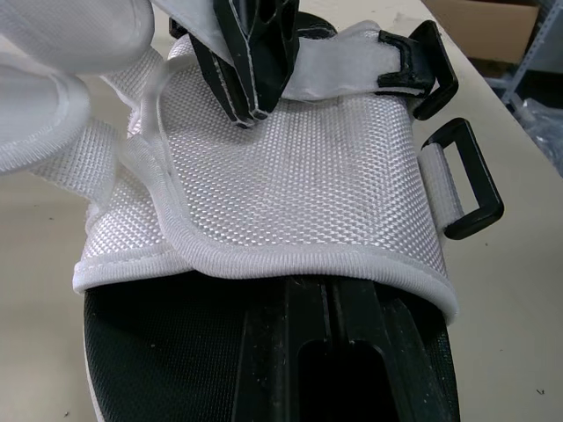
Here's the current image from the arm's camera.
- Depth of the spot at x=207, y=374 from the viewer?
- 3.4in
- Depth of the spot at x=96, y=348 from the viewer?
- 3.6in
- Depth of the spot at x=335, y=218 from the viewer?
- 3.2in
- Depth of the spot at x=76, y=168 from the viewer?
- 3.7in
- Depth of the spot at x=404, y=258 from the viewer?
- 3.1in
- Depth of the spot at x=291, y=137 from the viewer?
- 4.4in
